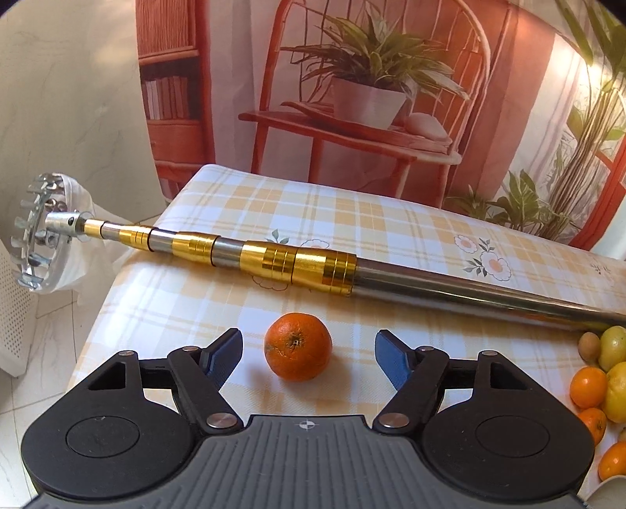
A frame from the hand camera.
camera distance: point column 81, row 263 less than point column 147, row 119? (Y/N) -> Y
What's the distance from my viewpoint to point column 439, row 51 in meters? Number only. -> 0.372
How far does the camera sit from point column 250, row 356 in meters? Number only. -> 0.172
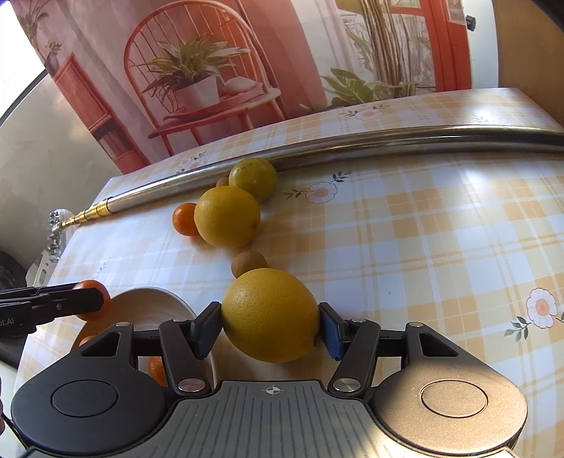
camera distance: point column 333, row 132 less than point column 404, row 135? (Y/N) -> N
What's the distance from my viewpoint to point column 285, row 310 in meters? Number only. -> 0.115
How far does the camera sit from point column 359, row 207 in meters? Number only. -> 0.217
